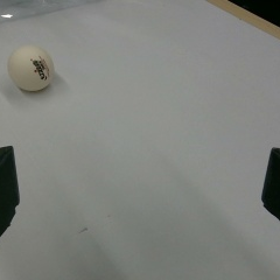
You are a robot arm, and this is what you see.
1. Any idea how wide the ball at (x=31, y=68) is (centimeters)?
approx. 3.7 centimeters
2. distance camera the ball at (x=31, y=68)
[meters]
approx. 0.210 meters
